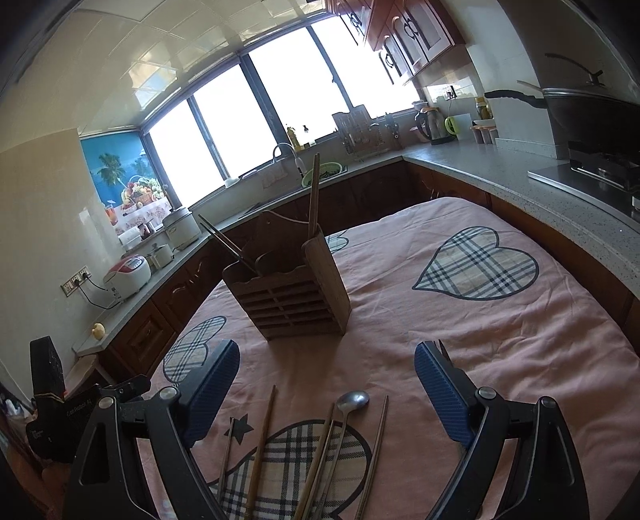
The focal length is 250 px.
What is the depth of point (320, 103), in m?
2.021
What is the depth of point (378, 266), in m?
0.433
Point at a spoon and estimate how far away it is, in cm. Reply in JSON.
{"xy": [352, 401], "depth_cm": 22.8}
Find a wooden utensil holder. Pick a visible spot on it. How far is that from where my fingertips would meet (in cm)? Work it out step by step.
Where the fingertips would meet: pixel (327, 342), depth ≈ 12.9 cm
Wooden utensil holder: pixel (299, 295), depth ≈ 31.5 cm
Ahead = object depth - fingertip depth = 31.5 - 12.9 = 18.6 cm
Right of the fingertips ≈ -3.5 cm
Down from the fingertips ≈ -0.9 cm
Total distance = √(ahead² + right² + down²) = √(18.6² + (-3.5)² + (-0.9)²) = 18.9 cm
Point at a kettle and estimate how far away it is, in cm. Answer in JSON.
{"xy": [430, 121], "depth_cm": 121.7}
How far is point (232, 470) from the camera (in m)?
0.197
